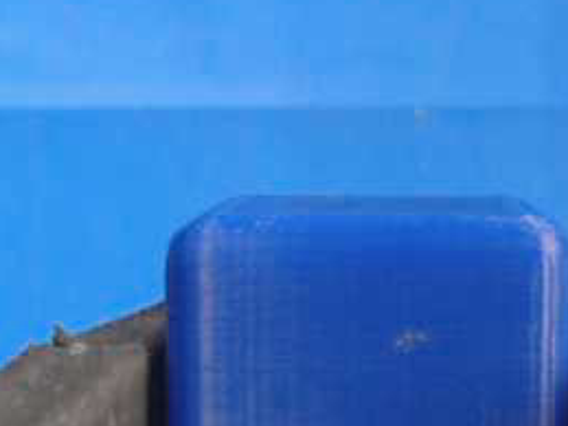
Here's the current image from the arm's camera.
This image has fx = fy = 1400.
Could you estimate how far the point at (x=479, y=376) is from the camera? about 13 centimetres
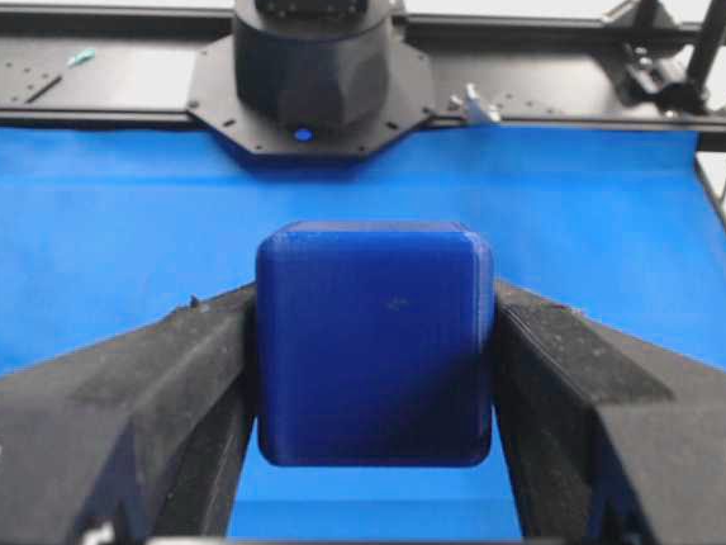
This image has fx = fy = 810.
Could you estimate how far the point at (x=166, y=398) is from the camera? about 10 centimetres
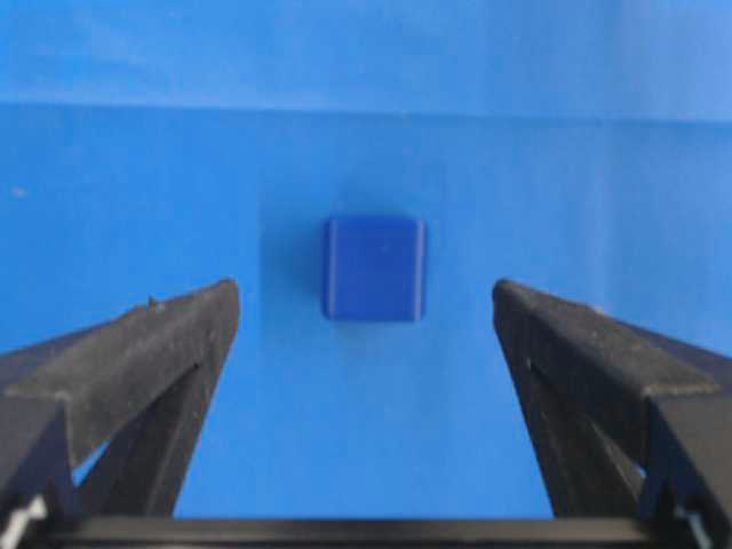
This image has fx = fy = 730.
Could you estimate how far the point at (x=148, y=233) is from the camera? about 31 centimetres
